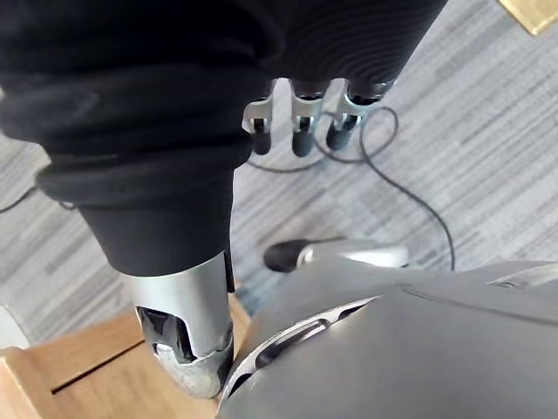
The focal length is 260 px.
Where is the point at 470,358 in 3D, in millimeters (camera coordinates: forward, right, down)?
(77, 59, 41)

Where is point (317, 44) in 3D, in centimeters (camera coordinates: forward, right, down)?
(6.9, 1.2, -4.5)

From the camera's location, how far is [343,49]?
7.3 cm

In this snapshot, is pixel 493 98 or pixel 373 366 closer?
pixel 373 366

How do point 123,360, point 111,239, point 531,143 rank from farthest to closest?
point 531,143, point 123,360, point 111,239

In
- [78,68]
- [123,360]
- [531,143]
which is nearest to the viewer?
[78,68]

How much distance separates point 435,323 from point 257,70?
0.100 meters

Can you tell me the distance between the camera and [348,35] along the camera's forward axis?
0.223 ft

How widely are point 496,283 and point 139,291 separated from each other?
0.139 metres

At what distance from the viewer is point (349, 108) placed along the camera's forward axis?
140 millimetres

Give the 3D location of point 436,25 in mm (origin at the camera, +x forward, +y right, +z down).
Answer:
(557, 349, -409)

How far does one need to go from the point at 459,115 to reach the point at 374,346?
0.618 m

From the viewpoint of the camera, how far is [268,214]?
60.0 cm

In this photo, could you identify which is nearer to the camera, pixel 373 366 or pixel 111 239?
pixel 111 239

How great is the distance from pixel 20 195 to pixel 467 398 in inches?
40.62

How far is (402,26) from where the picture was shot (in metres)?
0.068

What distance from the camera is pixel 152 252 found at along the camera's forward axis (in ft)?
0.208

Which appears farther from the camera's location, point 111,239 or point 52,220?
point 52,220

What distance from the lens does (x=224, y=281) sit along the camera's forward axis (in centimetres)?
8.3

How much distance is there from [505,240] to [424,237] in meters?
0.146

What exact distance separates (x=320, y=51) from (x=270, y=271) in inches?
21.38

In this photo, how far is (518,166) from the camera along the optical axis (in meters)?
0.513

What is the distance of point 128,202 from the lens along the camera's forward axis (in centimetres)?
5.5
